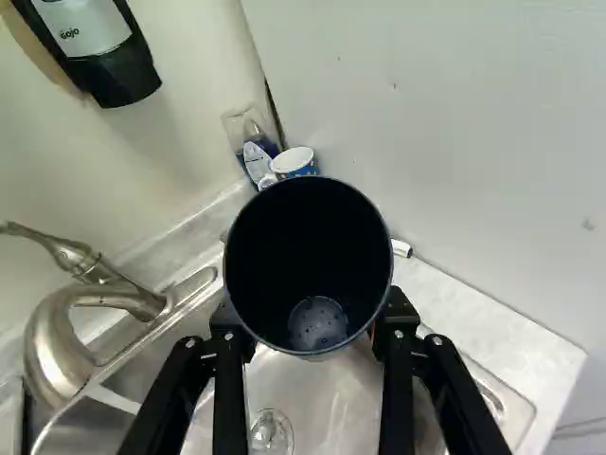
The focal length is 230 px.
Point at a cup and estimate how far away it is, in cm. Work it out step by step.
Position in the image: (297, 161)
Edges: (270, 166), (315, 159)
Apparent size = sqrt((315 - 270)^2 + (166 - 159)^2) = 46 px
True size: about 8.9 cm
Distance from the camera = focal length * true size / apparent size = 230 * 8.9 / 46 = 44.5 cm
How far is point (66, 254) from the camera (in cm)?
31.0
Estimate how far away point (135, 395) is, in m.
0.419
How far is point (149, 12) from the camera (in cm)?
32.5
